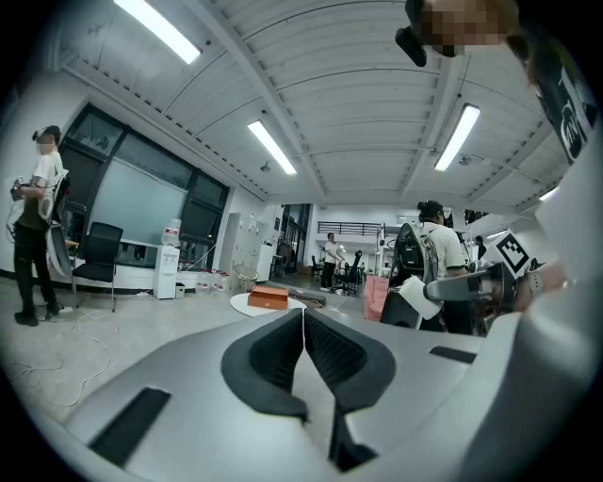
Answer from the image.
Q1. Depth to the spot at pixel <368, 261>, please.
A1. 513 cm

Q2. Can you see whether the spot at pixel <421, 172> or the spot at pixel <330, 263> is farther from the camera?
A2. The spot at pixel <330, 263>

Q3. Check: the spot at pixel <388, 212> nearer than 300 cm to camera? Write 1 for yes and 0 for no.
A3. 0

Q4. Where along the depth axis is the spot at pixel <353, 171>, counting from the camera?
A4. 274 cm

